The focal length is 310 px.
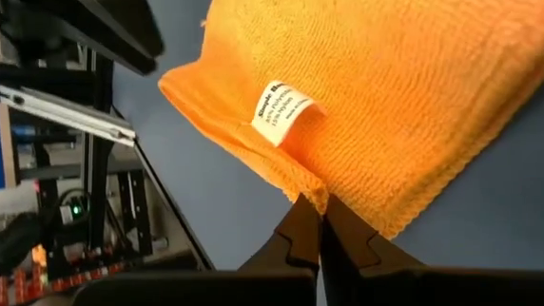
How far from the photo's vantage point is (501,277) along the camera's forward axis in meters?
0.033

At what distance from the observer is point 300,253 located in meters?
0.064

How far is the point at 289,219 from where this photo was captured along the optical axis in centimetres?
8.2

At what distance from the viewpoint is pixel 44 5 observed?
0.173 metres

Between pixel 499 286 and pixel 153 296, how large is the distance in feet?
0.128

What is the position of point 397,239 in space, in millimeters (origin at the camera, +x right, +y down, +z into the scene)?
(42, 29, 102)

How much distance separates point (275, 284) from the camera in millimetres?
34

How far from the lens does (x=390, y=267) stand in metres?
0.058

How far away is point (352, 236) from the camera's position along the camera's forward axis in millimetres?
72

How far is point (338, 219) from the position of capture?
82mm

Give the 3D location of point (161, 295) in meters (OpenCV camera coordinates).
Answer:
(-0.012, 0.016, 0.035)

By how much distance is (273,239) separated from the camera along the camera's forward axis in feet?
0.234

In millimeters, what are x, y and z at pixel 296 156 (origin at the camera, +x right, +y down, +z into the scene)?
(10, 1, 123)
